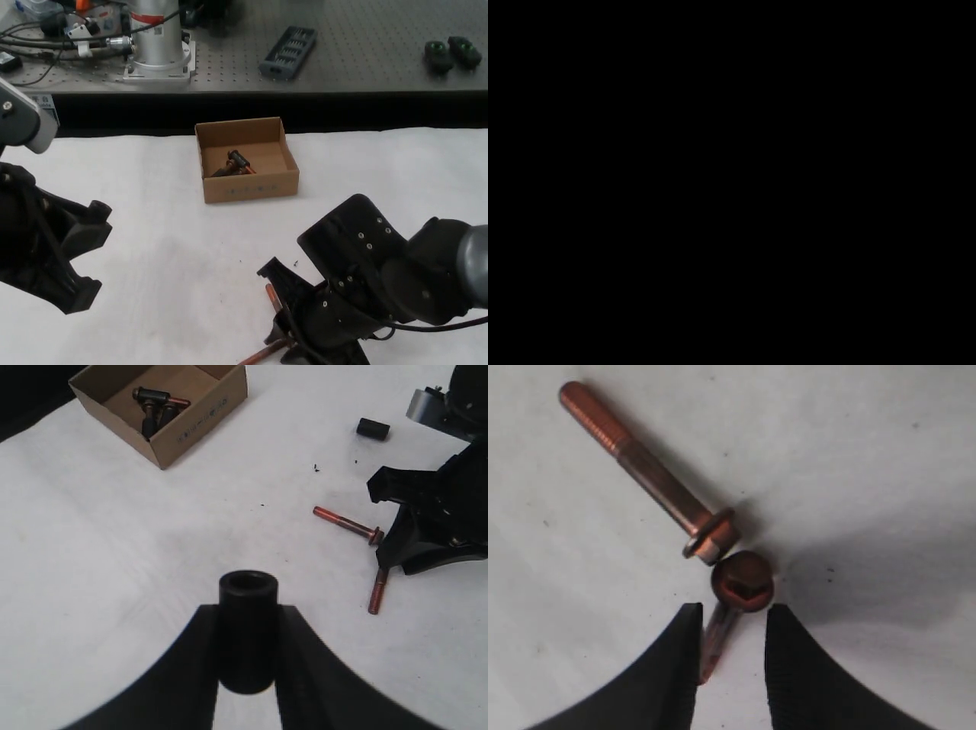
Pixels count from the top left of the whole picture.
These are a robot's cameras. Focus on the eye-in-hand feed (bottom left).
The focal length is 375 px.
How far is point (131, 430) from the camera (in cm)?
41.5
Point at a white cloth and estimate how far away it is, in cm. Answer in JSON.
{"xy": [115, 555], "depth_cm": 39.4}
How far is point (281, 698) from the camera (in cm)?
10.5
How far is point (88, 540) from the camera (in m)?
0.405
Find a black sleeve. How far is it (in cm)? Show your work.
Position in the image: (247, 639)
Edges: (247, 570), (247, 693)
Size in the image = 693 - 570 = 123 px
Actual size ≈ 3.6 cm
Distance = focal length · actual size / size in the image = 375 · 3.6 / 123 = 11.0 cm
